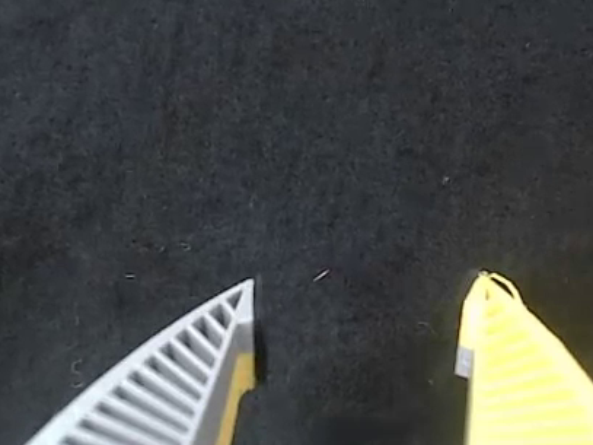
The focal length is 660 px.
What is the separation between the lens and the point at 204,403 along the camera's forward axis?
102 millimetres

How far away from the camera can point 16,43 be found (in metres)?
0.18

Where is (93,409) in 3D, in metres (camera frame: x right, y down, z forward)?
(-0.030, 0.027, 0.098)

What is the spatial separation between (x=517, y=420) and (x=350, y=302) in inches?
2.36

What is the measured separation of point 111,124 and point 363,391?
0.299 ft

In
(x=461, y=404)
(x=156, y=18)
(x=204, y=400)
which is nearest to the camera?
(x=204, y=400)

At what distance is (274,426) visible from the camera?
0.15 metres

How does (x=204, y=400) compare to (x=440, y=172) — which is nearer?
(x=204, y=400)

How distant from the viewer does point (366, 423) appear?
0.485 ft

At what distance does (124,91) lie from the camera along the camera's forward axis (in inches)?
6.80

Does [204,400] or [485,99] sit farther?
[485,99]

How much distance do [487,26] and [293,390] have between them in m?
0.10

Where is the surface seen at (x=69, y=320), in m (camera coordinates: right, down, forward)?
(-0.053, 0.023, 0.157)

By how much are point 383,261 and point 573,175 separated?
0.05 m

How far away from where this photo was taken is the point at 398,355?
15.2 cm

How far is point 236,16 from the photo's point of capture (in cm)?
17.7

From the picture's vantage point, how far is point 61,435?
3.66 inches

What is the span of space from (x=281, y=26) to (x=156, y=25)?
1.34 inches

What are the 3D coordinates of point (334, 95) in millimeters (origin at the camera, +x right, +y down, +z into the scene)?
(10, -33, 169)

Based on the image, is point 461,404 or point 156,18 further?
point 156,18

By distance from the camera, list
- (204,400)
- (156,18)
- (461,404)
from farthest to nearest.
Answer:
(156,18) > (461,404) > (204,400)

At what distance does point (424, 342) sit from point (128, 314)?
0.07 m

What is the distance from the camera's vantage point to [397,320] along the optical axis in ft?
0.50
